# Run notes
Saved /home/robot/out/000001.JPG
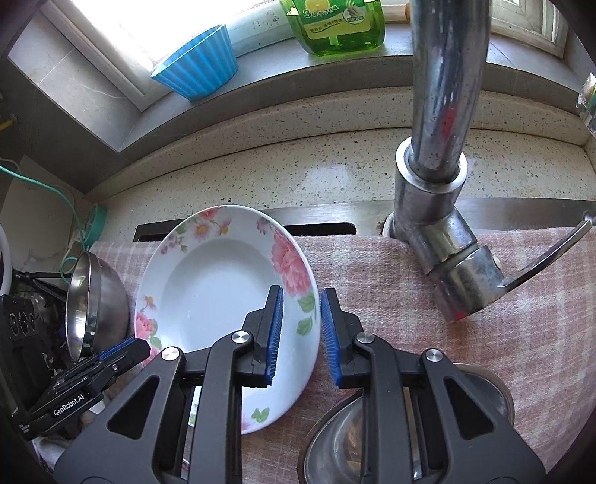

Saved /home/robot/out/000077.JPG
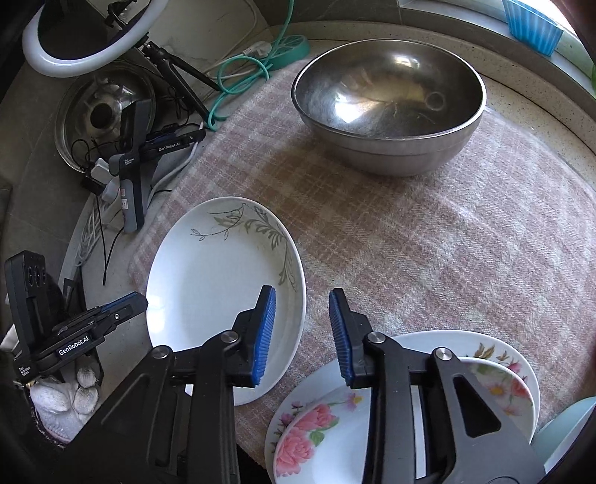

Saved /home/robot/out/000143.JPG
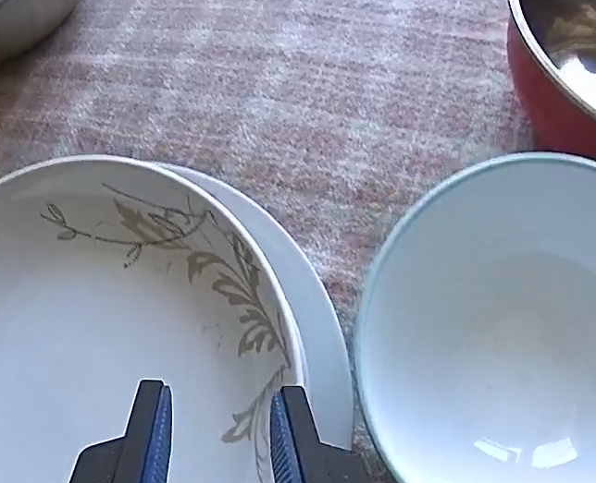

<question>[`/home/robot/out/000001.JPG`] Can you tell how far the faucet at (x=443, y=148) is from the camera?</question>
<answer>roughly 6.9 centimetres</answer>
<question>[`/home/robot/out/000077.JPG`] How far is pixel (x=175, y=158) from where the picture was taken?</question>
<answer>roughly 34.2 centimetres</answer>
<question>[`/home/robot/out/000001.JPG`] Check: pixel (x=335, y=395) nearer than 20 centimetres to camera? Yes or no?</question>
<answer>yes</answer>
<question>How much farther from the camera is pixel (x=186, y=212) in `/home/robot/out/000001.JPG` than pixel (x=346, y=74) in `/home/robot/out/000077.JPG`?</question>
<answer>13.0 centimetres</answer>
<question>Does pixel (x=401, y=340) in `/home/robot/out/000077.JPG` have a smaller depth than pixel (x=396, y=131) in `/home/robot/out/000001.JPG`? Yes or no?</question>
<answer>yes</answer>
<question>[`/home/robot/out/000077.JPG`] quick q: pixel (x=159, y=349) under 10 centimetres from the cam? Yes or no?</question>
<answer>yes</answer>
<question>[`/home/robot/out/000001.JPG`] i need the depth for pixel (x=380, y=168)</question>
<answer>roughly 21.5 centimetres</answer>
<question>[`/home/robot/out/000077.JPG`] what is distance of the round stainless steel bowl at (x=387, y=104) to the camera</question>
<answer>roughly 16.4 centimetres</answer>
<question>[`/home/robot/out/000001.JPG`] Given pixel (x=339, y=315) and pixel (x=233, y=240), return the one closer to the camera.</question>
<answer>pixel (x=339, y=315)</answer>
